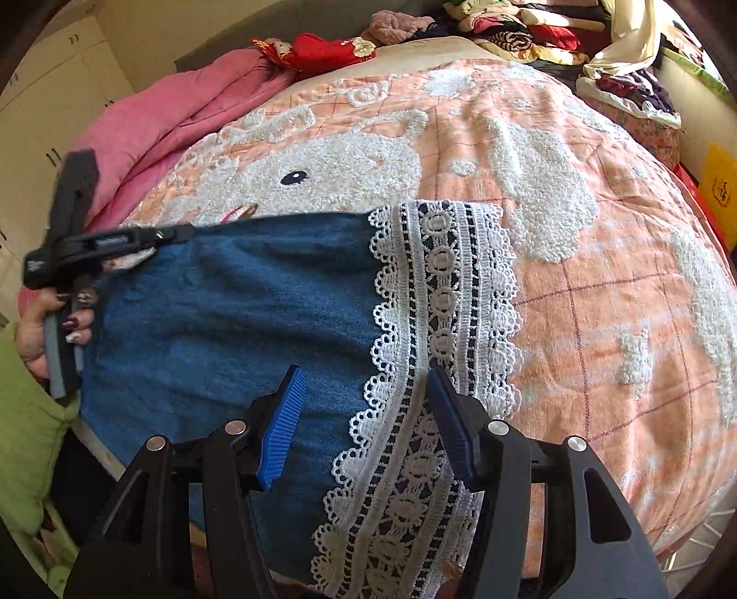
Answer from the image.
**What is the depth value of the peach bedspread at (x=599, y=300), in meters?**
I'd estimate 0.111 m.

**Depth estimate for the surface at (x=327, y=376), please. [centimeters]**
Approximately 12.8 cm.

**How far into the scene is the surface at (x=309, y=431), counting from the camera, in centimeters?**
Looks like 11.4 cm.

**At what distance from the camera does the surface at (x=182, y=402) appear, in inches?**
Depth: 5.5 in.

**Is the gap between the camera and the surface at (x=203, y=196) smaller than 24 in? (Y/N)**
Y

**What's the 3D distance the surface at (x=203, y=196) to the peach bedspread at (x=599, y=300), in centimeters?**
Roughly 42.2 cm.

